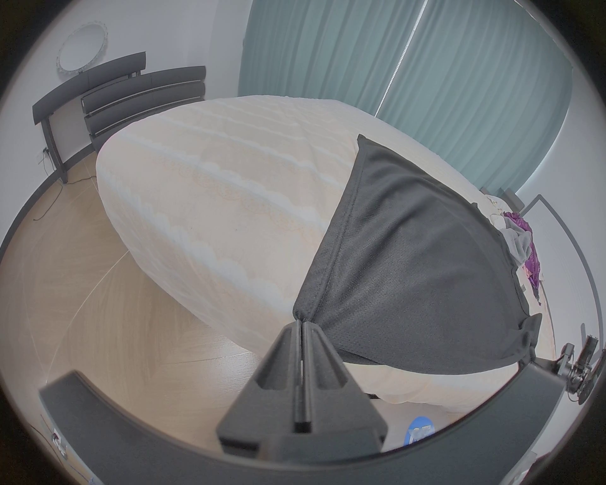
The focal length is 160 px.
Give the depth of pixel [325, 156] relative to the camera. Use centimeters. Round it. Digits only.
23
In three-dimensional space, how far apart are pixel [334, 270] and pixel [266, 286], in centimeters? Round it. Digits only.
5
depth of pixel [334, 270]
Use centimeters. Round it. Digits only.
12
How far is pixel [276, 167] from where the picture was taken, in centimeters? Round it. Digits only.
18
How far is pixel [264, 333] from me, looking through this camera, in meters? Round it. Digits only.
0.13
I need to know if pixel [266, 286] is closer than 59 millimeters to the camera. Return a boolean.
false
